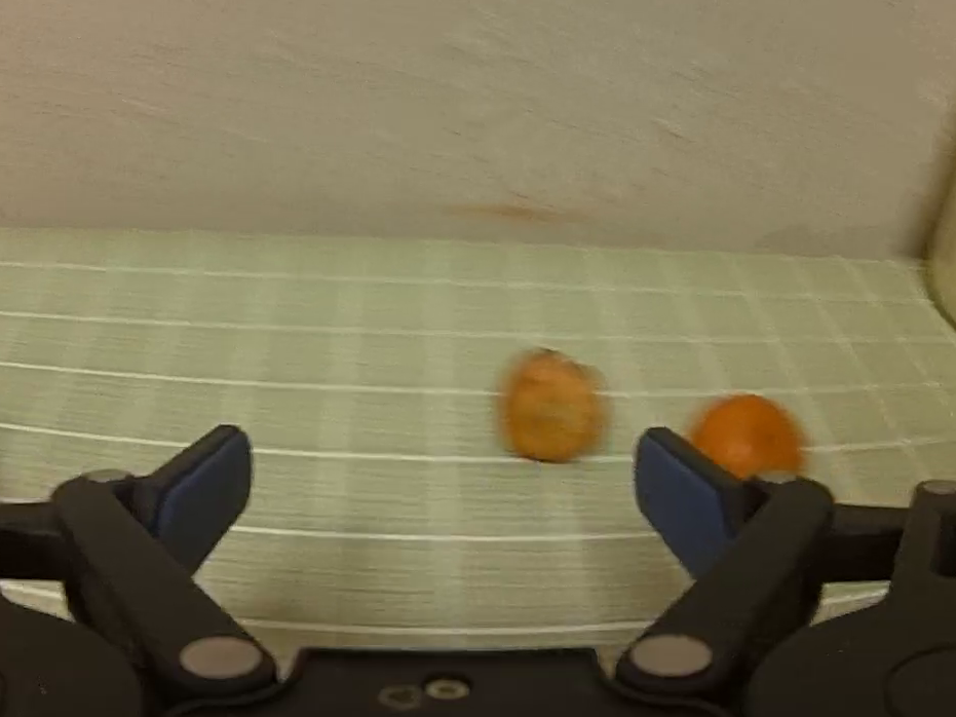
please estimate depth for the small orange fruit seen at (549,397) About 247 mm
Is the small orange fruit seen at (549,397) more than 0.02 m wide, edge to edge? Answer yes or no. Yes
